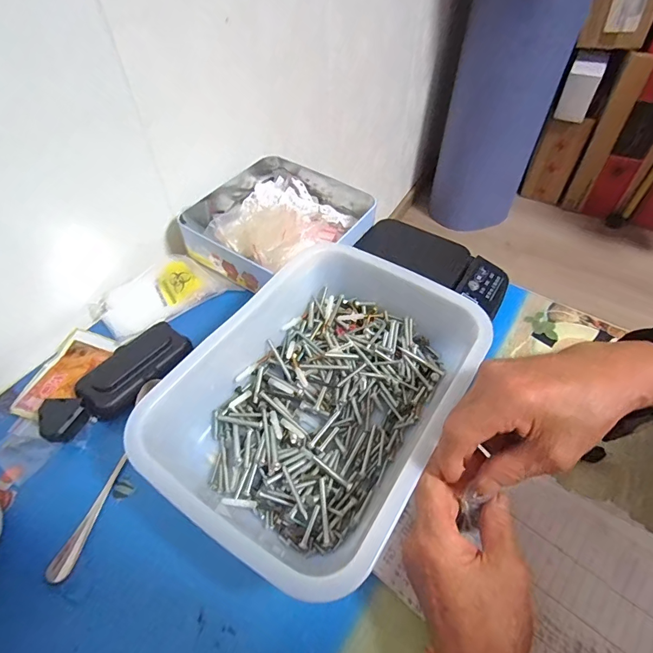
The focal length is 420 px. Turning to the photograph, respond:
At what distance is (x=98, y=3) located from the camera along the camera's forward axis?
0.361 meters

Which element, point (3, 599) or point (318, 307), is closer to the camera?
point (3, 599)

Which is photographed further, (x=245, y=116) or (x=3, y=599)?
(x=245, y=116)

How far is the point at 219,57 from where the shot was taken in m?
0.489

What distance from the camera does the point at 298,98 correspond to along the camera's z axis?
0.663 meters

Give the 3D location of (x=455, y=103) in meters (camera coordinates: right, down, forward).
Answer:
(0.384, -0.664, 1.236)

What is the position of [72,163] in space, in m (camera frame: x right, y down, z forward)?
(-0.258, -0.166, 0.422)

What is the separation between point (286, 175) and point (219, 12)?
196 mm

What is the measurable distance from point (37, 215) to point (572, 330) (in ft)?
1.892

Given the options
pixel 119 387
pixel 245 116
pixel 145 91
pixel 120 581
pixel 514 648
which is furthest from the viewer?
pixel 245 116

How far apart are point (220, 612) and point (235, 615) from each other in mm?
11

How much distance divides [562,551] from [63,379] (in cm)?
46.0

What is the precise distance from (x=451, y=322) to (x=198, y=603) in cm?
31.8

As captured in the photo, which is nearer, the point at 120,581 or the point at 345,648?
the point at 345,648

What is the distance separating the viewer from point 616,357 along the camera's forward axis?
290 millimetres

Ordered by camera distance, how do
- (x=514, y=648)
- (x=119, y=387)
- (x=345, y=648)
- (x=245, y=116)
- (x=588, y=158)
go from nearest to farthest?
(x=514, y=648)
(x=345, y=648)
(x=119, y=387)
(x=245, y=116)
(x=588, y=158)

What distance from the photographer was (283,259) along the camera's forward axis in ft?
1.533

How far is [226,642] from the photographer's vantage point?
0.289 m

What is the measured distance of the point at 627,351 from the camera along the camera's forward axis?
0.293 m

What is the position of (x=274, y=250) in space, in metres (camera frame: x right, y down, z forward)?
(-0.058, -0.085, 0.463)

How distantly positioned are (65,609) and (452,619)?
0.896 ft

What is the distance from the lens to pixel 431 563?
0.258 meters

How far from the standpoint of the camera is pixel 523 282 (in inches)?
50.90
